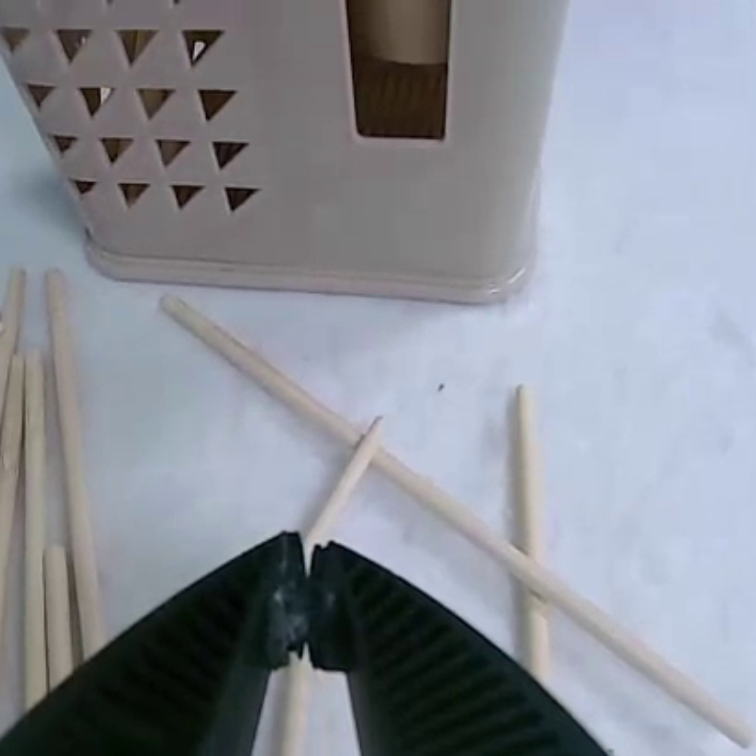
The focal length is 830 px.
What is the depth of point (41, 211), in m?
0.301
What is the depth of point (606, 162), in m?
0.281
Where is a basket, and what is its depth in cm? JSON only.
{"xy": [281, 147], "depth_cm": 21.7}
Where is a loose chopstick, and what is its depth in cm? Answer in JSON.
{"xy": [347, 483], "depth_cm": 22.4}
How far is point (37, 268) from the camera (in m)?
0.286
